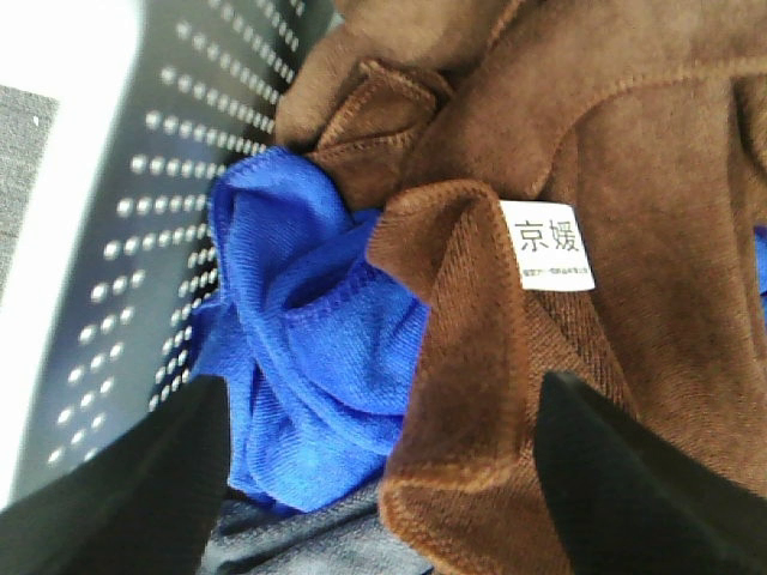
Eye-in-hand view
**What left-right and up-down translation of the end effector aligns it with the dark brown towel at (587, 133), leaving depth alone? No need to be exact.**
right 6cm / up 4cm

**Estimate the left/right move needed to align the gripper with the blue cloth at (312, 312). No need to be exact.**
left 2cm

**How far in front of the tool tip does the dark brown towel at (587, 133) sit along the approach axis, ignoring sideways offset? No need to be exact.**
roughly 8cm

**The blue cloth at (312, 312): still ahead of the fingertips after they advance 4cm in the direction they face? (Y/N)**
Y

